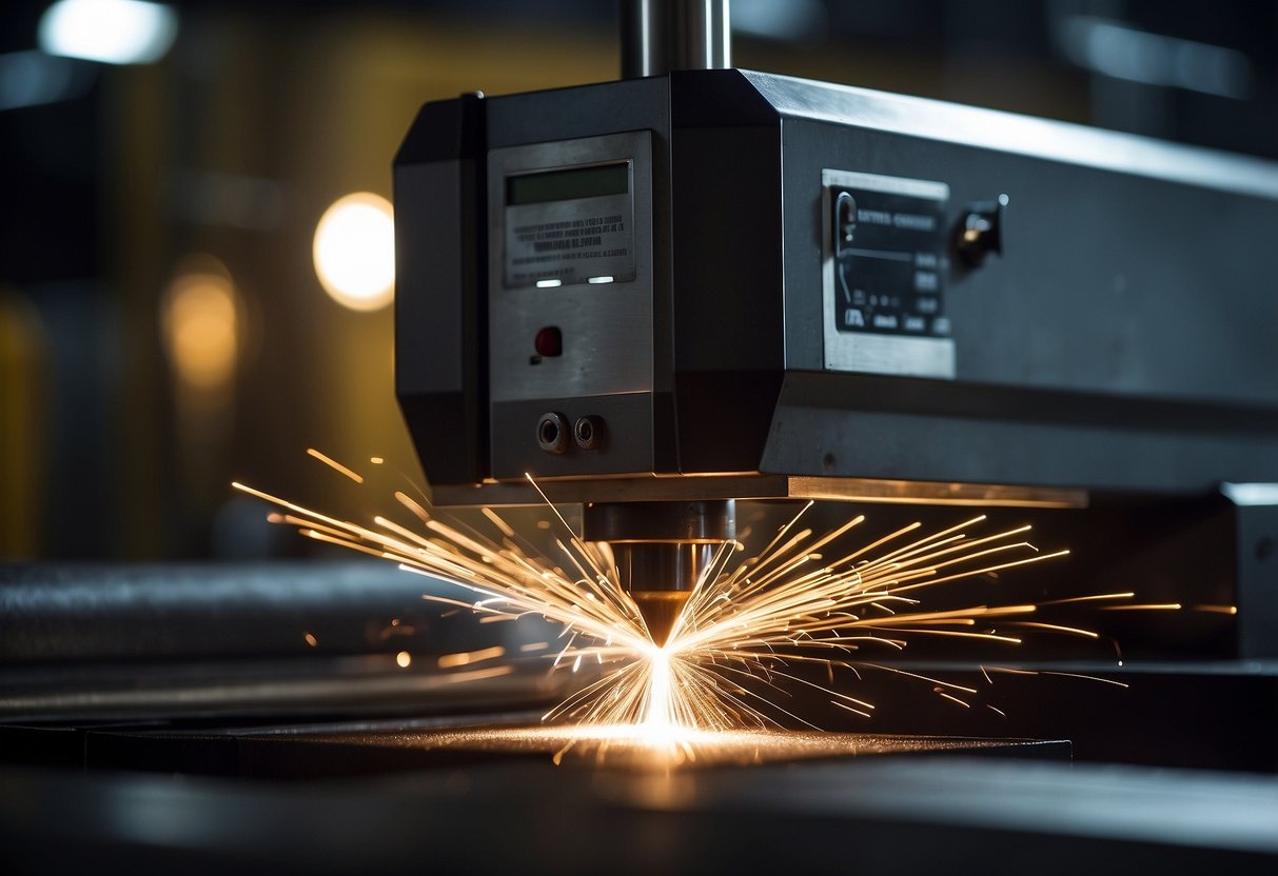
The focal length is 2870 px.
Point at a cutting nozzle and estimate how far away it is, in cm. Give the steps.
Pixel: (661, 552)
Edge pixels: (635, 604), (686, 502)
Apparent size = sqrt((686 - 635)**2 + (604 - 502)**2) = 114 px
True size ~ 4.7 cm
Distance = focal length * true size / apparent size = 2870 * 4.7 / 114 = 118.3 cm
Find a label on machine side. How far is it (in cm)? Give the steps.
Pixel: (886, 275)
Edge pixels: (876, 175), (896, 372)
Apparent size = sqrt((896 - 876)**2 + (372 - 175)**2) = 198 px
True size ~ 8.2 cm
Distance = focal length * true size / apparent size = 2870 * 8.2 / 198 = 118.9 cm
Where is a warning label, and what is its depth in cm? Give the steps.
Pixel: (569, 241)
Edge pixels: (506, 250), (633, 234)
Apparent size = sqrt((633 - 506)**2 + (250 - 234)**2) = 128 px
True size ~ 5.2 cm
Distance = focal length * true size / apparent size = 2870 * 5.2 / 128 = 116.6 cm
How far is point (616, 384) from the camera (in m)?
1.153
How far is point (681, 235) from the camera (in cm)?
114.3
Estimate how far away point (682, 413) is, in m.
1.138
